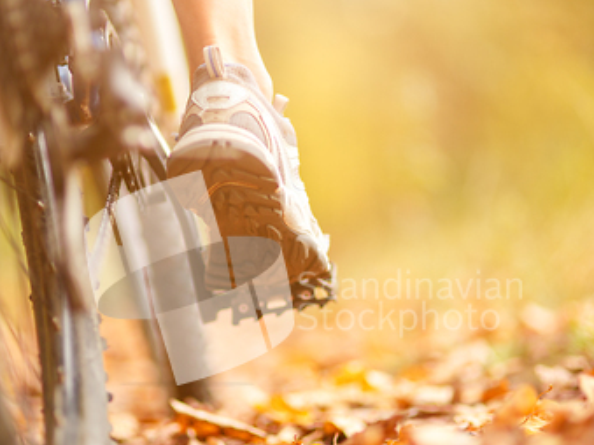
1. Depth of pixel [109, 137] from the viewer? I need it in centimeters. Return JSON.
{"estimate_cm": 27.7}
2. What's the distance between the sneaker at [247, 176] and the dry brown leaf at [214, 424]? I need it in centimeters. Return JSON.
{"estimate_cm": 19.3}
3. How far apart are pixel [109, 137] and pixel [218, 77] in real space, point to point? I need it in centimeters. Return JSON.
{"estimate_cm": 20.0}
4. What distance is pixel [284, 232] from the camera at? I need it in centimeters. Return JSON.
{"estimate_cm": 47.5}
